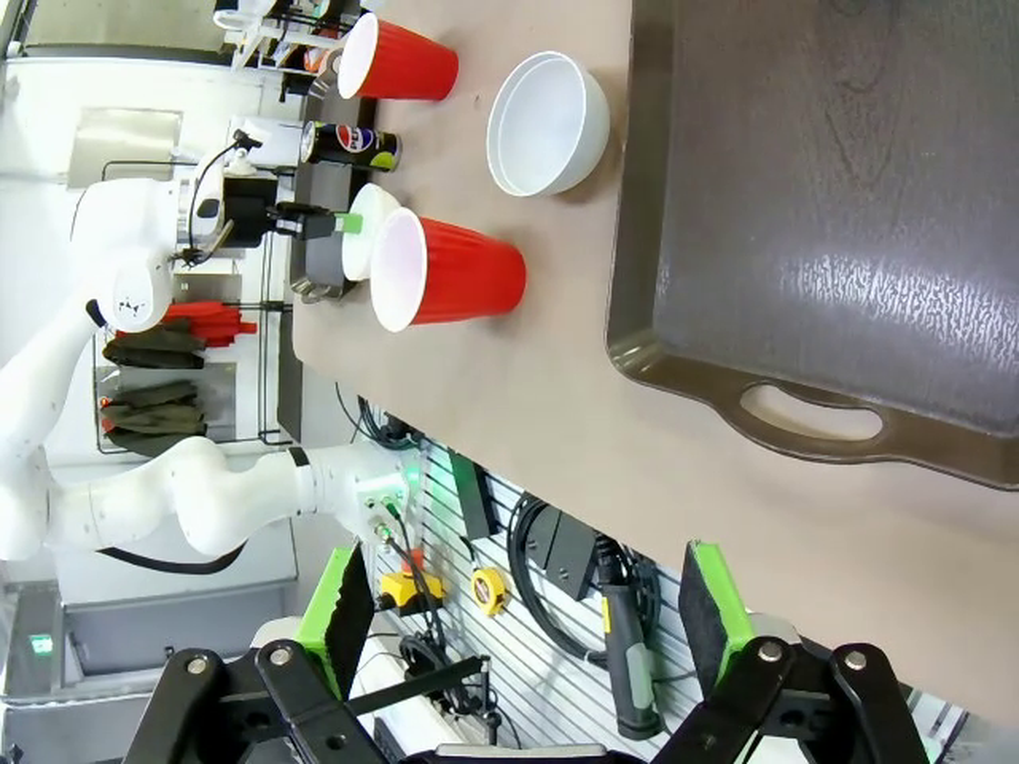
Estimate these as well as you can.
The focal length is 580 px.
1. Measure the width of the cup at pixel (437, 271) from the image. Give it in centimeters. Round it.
8 cm.
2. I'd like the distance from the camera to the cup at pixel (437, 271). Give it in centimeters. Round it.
41 cm.
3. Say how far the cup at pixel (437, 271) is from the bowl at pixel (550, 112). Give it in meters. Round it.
0.17 m.
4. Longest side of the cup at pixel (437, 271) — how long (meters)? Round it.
0.13 m.
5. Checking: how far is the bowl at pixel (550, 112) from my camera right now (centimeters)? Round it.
43 cm.
